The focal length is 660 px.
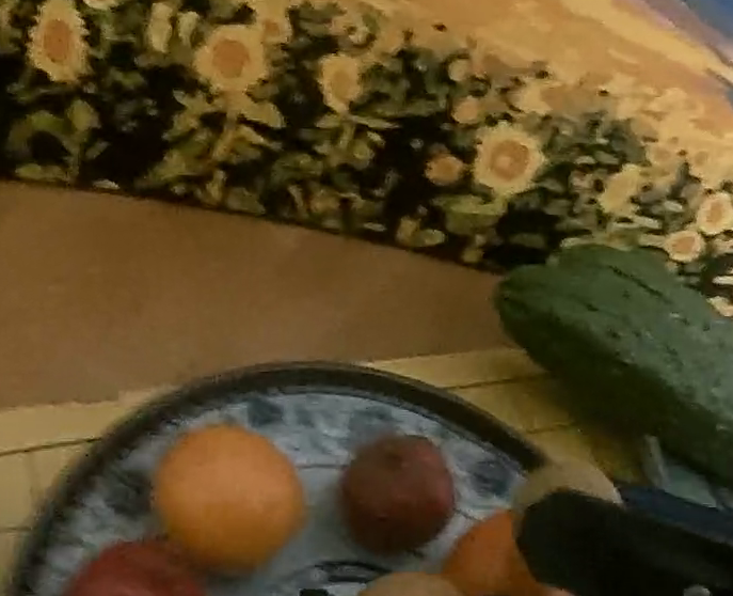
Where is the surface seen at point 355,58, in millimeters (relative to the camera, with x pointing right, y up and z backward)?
(-4, 86, -221)

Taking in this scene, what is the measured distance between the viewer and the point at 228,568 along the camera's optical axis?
13.9 cm

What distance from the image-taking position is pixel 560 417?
241mm

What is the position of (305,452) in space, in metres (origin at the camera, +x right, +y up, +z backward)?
(-0.017, -0.043, -0.180)

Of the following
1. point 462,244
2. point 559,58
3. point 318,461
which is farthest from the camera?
point 462,244

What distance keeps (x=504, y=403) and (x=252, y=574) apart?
0.390 ft

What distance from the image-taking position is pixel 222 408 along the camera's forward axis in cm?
17.3

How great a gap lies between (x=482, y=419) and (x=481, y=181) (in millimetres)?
107

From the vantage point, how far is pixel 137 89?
8.68 inches

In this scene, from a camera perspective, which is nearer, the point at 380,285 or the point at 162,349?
the point at 162,349

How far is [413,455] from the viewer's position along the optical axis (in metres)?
0.161

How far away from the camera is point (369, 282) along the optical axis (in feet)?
0.857

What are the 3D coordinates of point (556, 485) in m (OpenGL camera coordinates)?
(0.040, -0.039, -0.129)

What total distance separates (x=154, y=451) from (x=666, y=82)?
8.73 inches

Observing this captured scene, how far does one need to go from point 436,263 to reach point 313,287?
64 millimetres

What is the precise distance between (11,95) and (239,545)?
0.616ft

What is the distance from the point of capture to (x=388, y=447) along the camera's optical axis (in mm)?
163

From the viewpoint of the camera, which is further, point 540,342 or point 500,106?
point 500,106

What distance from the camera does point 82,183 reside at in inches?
9.62

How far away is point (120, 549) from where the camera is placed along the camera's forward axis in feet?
0.391

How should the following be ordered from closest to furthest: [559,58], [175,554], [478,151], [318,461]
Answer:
[175,554]
[318,461]
[559,58]
[478,151]

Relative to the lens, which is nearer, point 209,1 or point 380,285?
point 209,1

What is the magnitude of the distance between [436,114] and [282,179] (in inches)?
2.54
